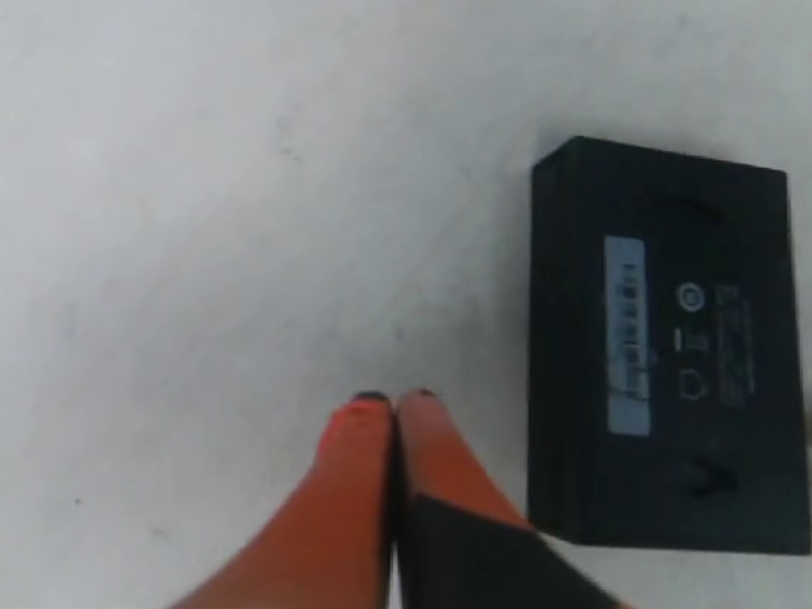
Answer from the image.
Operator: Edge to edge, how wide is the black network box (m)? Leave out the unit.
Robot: 0.05
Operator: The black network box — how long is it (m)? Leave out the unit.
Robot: 0.08
